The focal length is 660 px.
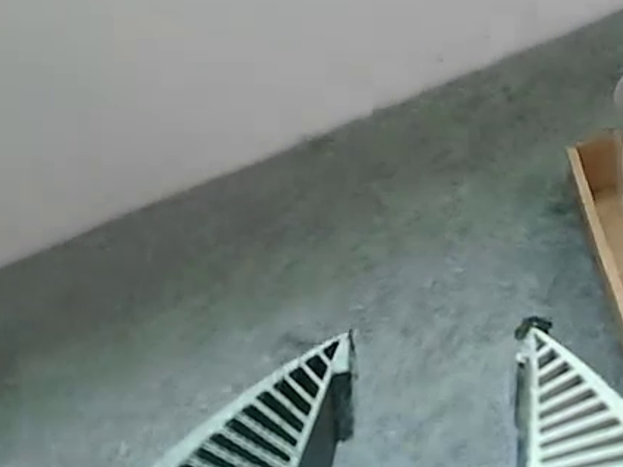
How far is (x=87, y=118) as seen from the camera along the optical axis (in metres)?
0.50

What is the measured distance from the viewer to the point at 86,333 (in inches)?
19.59

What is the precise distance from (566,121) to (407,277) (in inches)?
6.18

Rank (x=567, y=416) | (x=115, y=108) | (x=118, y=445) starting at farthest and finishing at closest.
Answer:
(x=115, y=108) → (x=118, y=445) → (x=567, y=416)

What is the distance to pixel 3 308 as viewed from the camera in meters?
0.55

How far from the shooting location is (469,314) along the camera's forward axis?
0.38 m

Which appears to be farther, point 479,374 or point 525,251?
point 525,251

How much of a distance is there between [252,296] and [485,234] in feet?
0.53

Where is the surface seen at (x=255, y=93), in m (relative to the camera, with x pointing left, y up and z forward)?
(0.041, 0.105, 0.507)

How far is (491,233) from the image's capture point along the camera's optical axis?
1.347 feet

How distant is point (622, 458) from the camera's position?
3.49 inches

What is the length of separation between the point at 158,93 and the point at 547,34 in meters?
0.30

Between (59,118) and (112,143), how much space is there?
40 millimetres

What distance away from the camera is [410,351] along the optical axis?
0.38m

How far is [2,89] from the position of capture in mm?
478

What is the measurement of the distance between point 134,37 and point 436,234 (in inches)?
9.54

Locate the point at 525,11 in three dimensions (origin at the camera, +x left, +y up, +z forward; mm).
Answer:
(-160, 166, 490)

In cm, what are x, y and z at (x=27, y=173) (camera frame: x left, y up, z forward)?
(21.4, 4.5, 52.8)

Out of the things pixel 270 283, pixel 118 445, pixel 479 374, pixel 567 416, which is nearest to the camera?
pixel 567 416

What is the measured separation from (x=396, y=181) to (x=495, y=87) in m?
0.11

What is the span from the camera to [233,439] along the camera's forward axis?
10.3 centimetres

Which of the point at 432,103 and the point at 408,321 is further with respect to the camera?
the point at 432,103

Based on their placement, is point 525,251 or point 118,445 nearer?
point 525,251
